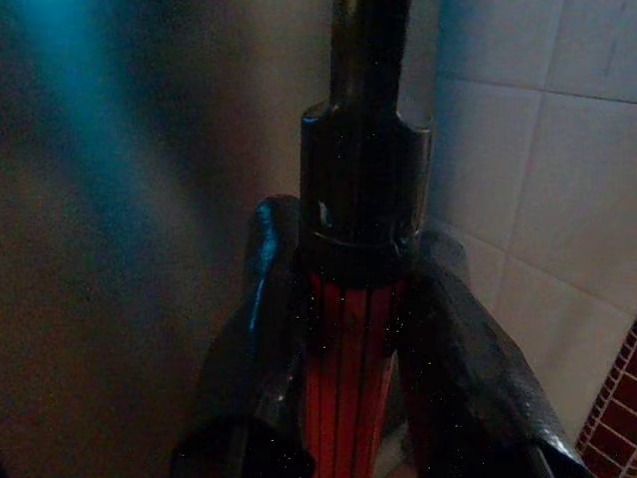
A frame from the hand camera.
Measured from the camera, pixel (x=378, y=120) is 2.4 inches away.
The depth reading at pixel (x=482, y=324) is 2.6 inches.
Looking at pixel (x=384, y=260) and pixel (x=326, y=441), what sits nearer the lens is pixel (x=384, y=260).
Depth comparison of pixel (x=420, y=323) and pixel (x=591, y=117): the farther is pixel (x=591, y=117).
